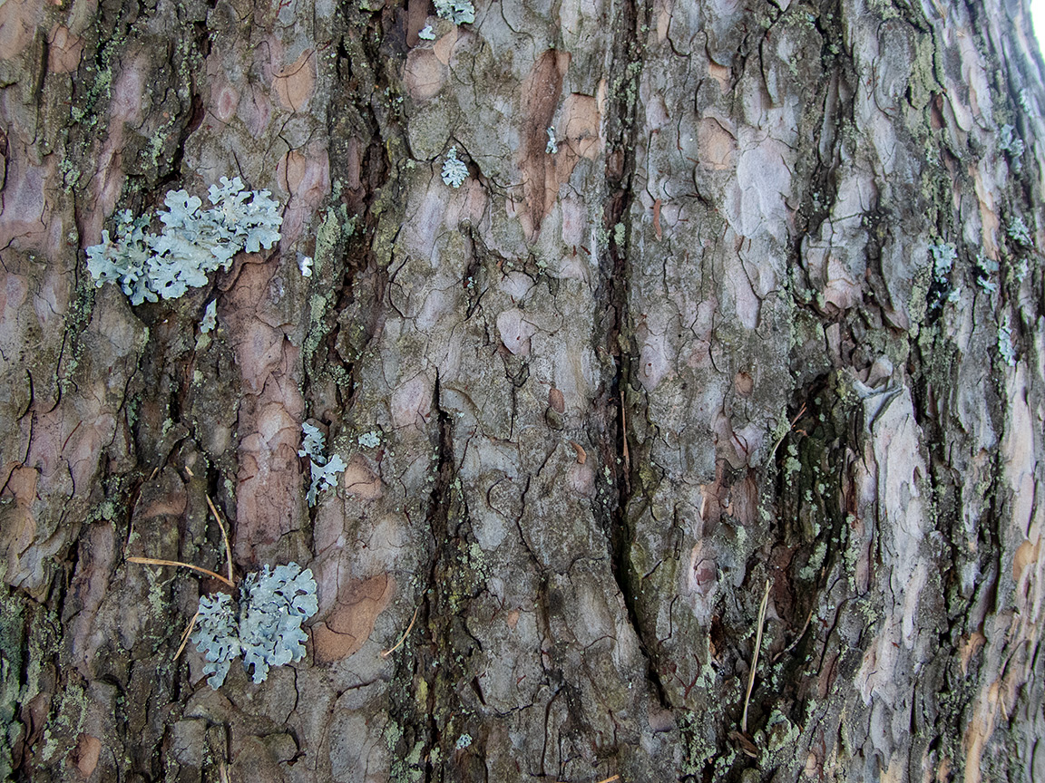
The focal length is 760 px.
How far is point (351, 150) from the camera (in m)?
0.240
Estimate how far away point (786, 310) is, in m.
0.245
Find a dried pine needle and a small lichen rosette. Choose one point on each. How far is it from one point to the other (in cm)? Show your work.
Dried pine needle: pixel (755, 657), depth: about 23.8 cm
Small lichen rosette: pixel (183, 241), depth: about 23.5 cm
Offset in the image plane: about 22.0 cm
Depth offset = 23.8 - 23.5 = 0.3 cm
Distance = sqrt(offset in the image plane^2 + depth offset^2) = sqrt(22.0^2 + 0.3^2) = 22.0 cm
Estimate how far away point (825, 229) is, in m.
0.249
